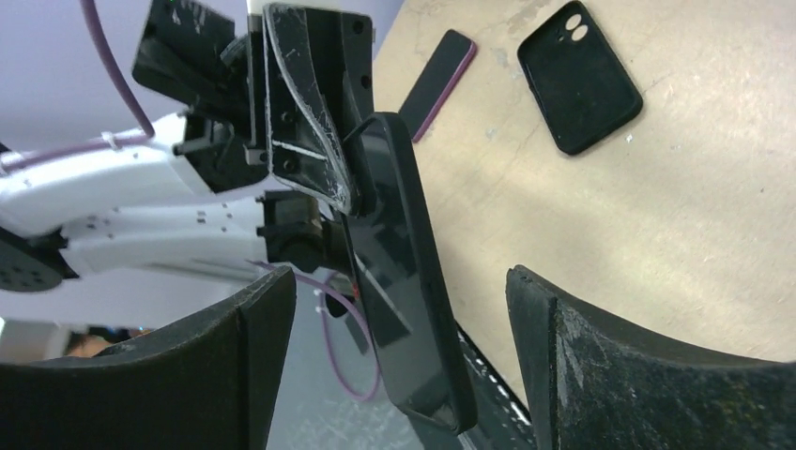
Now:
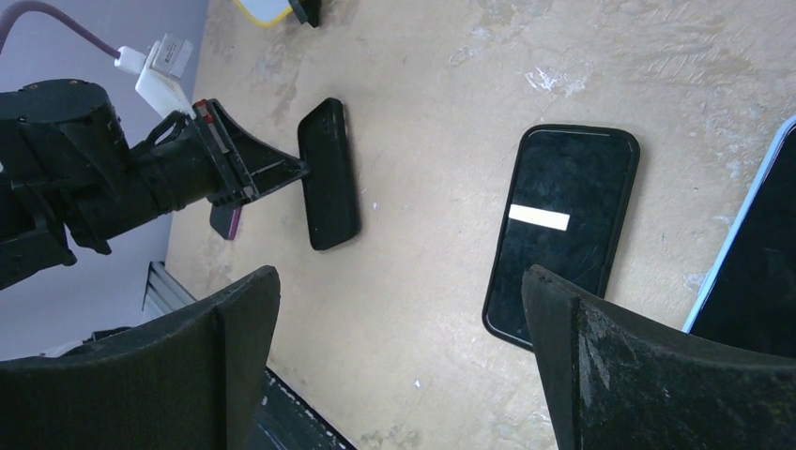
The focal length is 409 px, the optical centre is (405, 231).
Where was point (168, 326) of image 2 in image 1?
on the gripper
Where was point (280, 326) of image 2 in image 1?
[449, 240]
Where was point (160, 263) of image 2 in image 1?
hidden
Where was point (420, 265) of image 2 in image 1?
[679, 217]
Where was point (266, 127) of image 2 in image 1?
[496, 33]
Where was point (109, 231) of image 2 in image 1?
moved
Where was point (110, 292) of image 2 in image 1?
hidden
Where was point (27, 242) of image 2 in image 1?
moved
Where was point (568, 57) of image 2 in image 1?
out of view
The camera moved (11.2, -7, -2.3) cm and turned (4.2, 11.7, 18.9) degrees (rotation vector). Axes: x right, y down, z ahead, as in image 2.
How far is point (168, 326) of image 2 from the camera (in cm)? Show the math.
Same point in image 1: it moves with the camera, so can't triangulate
Estimated depth ~ 8.9 cm
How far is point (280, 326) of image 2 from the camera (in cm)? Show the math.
Same point in image 1: (449, 240)
Lens distortion: small
Corrected for the turn = (449, 240) rotated by (-4.2, -11.7, -18.9) degrees = (372, 269)
Shift in x = 372 - 280 = 92 px
Pixels from centre = 372 - 405 = -33 px
Depth = (focal length * move right - pixels from centre * move ahead) / shift = (409 * 11.2 - (-33) * (-2.3)) / 92 = (4580.8 - 75.9) / 92 = 4504.9 / 92 = 49.0 cm
